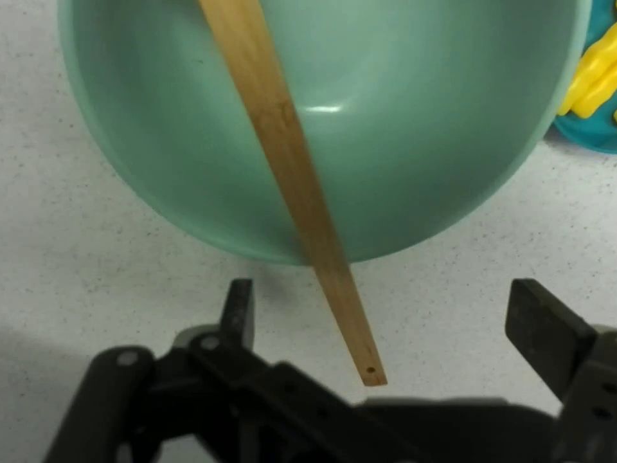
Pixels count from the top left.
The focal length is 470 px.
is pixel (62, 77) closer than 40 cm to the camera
Yes.

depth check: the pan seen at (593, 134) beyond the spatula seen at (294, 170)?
Yes.

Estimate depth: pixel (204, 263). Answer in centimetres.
Roughly 31.3 cm.

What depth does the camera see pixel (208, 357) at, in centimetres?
Roughly 10.8 cm.

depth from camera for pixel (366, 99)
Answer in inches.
Roughly 9.3 in.

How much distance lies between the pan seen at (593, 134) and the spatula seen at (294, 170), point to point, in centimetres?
Roughly 18.7 cm.

